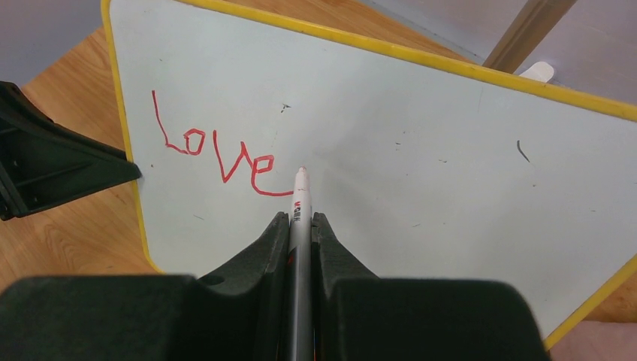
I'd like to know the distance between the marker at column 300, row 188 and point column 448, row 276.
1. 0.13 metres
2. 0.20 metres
1
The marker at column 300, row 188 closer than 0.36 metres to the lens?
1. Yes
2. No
1
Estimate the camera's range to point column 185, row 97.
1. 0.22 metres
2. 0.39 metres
1
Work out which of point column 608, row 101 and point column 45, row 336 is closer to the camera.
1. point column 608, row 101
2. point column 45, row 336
2
